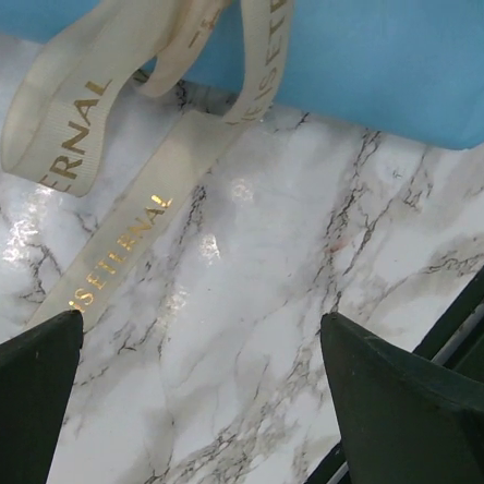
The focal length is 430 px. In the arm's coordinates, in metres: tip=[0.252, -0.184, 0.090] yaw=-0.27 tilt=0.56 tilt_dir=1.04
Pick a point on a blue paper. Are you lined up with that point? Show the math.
Blue paper: pixel (440, 73)
Spot straight below the gripper: (181, 255)
Error right in the image: about 0.104 m
Error up in the image: about 0.084 m
Image right, in the arm's axes = (cos(yaw), sin(yaw)) = (cos(-0.27), sin(-0.27)) = (0.964, -0.267)
Image up, in the arm's axes = (-sin(yaw), cos(yaw)) = (0.267, 0.964)
Move = error right * image right + error up * image up = 0.104 * (0.964, -0.267) + 0.084 * (0.267, 0.964) = (0.123, 0.053) m
Target = tip + move = (0.252, -0.184) + (0.123, 0.053) = (0.375, -0.131) m
Distance to move = sqrt(0.123^2 + 0.053^2) = 0.134 m
Lined up (within 0.02 m)? 0.134 >= 0.02, so no
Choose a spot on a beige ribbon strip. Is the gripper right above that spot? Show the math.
Beige ribbon strip: pixel (53, 131)
Spot straight below the gripper: (181, 255)
Error right in the image: about -0.042 m
Error up in the image: about 0.063 m
Image right, in the arm's axes = (cos(yaw), sin(yaw)) = (cos(-0.27), sin(-0.27)) = (0.964, -0.267)
Image up, in the arm's axes = (-sin(yaw), cos(yaw)) = (0.267, 0.964)
Move = error right * image right + error up * image up = -0.042 * (0.964, -0.267) + 0.063 * (0.267, 0.964) = (-0.024, 0.072) m
Target = tip + move = (0.252, -0.184) + (-0.024, 0.072) = (0.228, -0.112) m
Distance to move = sqrt((-0.024)^2 + 0.072^2) = 0.076 m
Lined up (within 0.02 m)? 0.076 >= 0.02, so no
